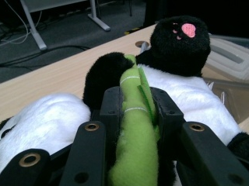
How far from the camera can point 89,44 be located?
5.753 feet

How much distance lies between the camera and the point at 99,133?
67 mm

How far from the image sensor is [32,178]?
4.9 cm

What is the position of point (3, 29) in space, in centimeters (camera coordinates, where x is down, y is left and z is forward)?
(-74.4, 141.9, 191.1)

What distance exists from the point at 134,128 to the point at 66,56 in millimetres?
1659

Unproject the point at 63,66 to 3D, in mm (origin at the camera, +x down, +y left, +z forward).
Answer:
(-81, 183, 499)

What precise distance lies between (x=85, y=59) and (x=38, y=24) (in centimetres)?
191.7

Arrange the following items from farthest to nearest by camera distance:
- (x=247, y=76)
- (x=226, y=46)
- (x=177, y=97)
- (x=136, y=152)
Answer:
(x=226, y=46) > (x=247, y=76) > (x=177, y=97) > (x=136, y=152)

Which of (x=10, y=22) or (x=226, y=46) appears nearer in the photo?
(x=226, y=46)

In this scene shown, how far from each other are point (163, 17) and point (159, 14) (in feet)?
0.18

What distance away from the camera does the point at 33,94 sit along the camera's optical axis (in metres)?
0.42

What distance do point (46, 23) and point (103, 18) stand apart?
0.72 metres

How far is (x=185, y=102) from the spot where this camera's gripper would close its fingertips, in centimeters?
3.5

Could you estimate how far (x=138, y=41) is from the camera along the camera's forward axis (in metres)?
0.60

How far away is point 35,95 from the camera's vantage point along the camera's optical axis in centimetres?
41.6

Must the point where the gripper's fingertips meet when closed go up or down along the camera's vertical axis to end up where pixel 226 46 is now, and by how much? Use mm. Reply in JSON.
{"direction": "up", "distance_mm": 162}

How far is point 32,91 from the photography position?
0.43m

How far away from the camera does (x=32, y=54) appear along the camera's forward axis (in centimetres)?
161.9

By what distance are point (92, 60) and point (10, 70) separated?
130.2 centimetres

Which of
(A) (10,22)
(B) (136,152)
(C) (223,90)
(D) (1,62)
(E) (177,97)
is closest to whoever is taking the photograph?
(B) (136,152)

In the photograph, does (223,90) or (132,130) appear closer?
(132,130)

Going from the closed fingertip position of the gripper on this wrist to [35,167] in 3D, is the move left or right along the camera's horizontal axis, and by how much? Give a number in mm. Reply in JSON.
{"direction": "left", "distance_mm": 36}

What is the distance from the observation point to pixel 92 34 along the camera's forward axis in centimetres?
190.1

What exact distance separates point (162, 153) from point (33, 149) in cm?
5.7

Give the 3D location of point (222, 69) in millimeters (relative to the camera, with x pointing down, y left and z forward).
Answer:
(-68, -280, 489)

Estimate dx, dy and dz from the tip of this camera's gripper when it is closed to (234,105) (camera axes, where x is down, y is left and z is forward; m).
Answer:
(0.015, -0.191, 0.196)
